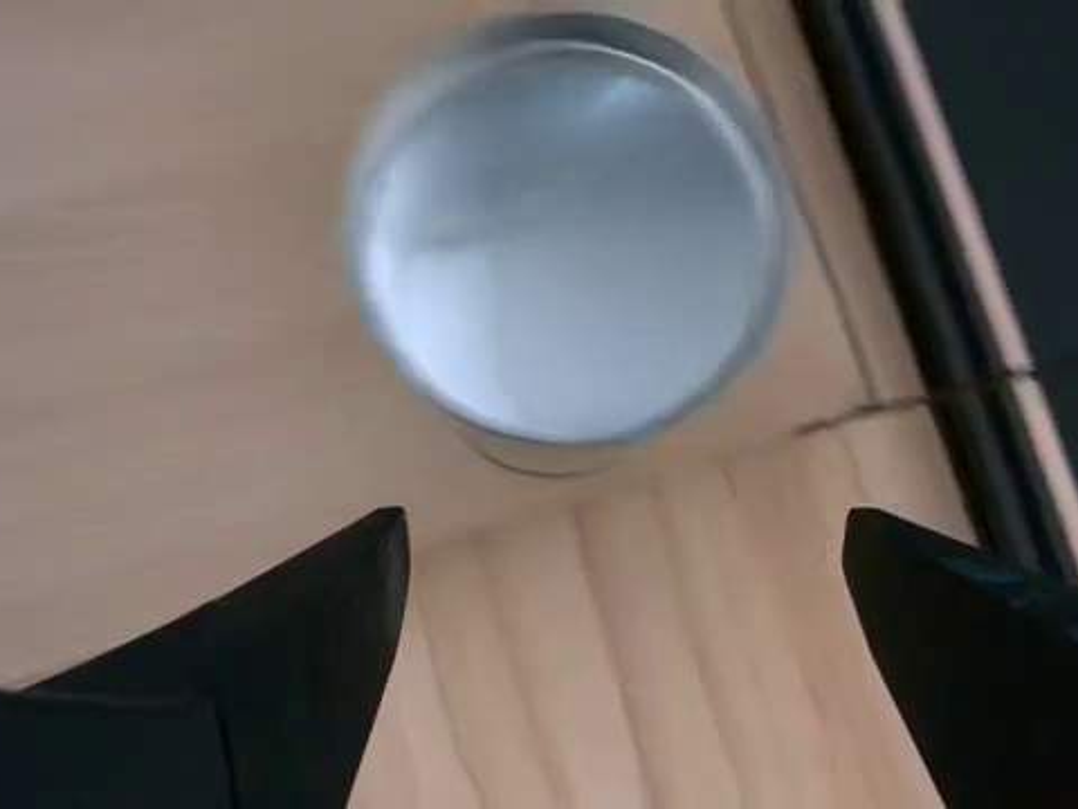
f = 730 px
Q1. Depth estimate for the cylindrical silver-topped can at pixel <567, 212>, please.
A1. approximately 11.2 cm

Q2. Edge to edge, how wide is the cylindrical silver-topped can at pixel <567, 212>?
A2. approximately 6.9 cm

